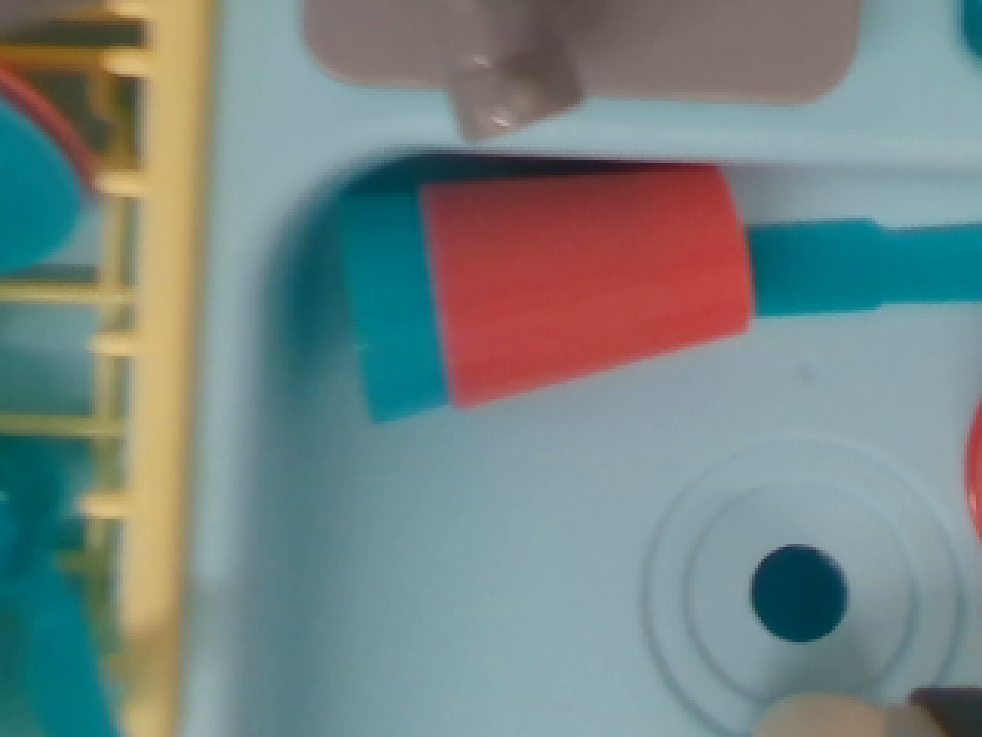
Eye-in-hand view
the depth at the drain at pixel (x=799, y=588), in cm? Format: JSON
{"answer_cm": 35.6}
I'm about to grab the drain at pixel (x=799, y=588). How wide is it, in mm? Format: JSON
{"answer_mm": 57}
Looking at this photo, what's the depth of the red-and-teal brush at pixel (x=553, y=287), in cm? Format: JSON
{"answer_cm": 31.8}
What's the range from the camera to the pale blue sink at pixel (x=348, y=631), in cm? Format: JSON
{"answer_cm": 35.4}
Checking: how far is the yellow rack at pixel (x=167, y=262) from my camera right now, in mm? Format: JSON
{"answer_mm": 288}
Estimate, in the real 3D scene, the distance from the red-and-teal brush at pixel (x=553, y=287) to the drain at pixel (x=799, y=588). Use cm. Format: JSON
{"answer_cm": 8.7}
